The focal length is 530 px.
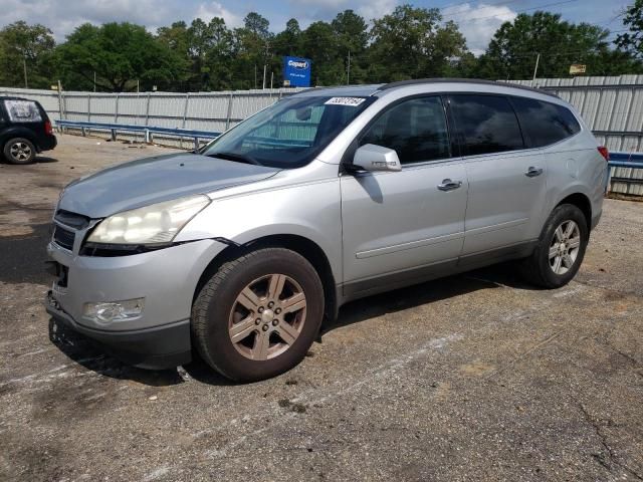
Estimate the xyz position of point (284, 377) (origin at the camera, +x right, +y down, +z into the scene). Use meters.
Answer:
(-0.22, 0.81, 3.13)

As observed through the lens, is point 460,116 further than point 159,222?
Yes

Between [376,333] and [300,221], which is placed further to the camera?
[376,333]

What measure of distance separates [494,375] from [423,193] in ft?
4.12

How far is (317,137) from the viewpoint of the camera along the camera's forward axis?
3.43 m

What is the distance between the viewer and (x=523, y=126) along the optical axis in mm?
4391

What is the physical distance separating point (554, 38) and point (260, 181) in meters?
84.4

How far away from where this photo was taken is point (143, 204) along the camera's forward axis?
274cm

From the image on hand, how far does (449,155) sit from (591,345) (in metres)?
1.65

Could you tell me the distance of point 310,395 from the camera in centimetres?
294

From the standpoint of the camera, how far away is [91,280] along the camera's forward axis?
8.70 ft

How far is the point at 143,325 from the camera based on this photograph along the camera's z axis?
105 inches

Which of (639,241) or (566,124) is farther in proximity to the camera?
(639,241)

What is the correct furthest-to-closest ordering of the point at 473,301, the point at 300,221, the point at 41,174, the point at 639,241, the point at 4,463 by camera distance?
the point at 41,174 → the point at 639,241 → the point at 473,301 → the point at 300,221 → the point at 4,463

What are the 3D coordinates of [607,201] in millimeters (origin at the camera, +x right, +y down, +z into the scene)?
(5660, -786, 10438)

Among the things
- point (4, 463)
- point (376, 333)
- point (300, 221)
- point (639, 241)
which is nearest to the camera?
point (4, 463)

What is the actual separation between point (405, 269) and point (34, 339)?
2580 millimetres

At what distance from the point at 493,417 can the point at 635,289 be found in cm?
297

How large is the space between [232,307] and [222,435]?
643 millimetres

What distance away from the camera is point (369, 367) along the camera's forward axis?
3.28 meters

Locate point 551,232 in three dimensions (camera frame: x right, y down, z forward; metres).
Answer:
(1.98, -0.07, 4.55)

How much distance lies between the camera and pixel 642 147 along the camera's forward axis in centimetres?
1154

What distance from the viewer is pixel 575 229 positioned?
4816 mm
